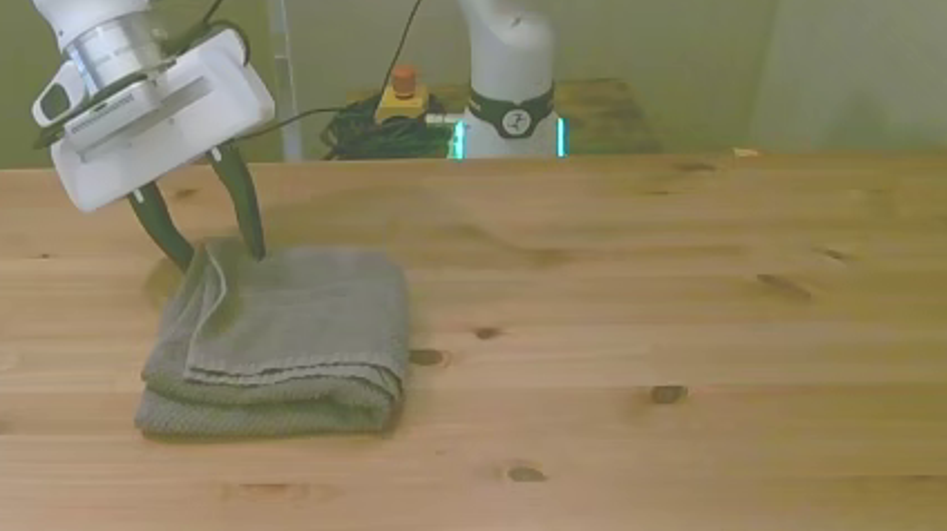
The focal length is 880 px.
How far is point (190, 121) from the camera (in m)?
0.722
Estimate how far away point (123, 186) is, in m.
0.751
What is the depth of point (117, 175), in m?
0.749
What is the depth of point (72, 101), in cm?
72.4
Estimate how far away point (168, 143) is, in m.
0.731
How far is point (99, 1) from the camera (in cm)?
70.1
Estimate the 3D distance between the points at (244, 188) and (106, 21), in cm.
17.3
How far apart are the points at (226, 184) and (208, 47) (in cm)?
11.2
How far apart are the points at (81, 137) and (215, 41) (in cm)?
14.6
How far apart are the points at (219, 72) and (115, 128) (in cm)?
11.0
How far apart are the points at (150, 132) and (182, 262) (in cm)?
11.6
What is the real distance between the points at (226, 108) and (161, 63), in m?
0.066
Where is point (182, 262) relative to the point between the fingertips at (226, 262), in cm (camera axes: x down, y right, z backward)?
0.0, -3.9, -0.2
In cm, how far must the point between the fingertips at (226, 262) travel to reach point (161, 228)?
6.3
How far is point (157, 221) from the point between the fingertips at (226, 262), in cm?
6.9
